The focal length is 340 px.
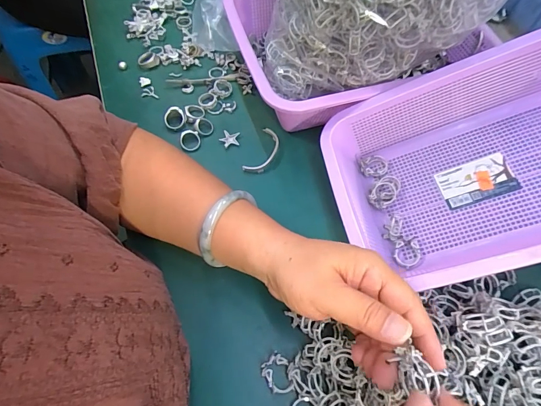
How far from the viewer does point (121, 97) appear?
16.92 inches

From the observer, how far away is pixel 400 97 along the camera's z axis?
339mm

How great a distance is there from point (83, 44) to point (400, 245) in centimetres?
92.0

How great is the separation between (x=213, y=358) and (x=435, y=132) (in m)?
0.326

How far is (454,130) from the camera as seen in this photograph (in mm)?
369

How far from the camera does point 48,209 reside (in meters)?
0.206

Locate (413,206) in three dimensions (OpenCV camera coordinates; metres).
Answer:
(0.154, 0.004, 0.364)

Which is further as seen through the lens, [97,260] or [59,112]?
[59,112]

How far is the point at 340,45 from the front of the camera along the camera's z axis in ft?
1.096

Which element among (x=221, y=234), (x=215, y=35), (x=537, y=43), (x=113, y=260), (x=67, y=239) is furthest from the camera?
(x=215, y=35)

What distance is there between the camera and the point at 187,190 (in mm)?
284

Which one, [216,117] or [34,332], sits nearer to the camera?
[34,332]

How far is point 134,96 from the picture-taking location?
432mm

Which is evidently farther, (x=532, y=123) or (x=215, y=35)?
(x=215, y=35)

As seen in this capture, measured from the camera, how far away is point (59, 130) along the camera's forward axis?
9.72 inches

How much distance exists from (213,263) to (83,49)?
0.863 metres

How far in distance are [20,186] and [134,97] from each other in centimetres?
27.4

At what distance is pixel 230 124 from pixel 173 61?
5.16 inches

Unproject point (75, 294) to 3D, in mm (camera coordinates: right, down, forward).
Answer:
(-114, 53, 203)

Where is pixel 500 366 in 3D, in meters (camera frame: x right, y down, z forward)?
(0.184, 0.130, 0.276)

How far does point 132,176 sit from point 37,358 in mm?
153

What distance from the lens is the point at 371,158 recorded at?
390 mm

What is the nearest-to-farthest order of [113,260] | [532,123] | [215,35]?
1. [113,260]
2. [532,123]
3. [215,35]
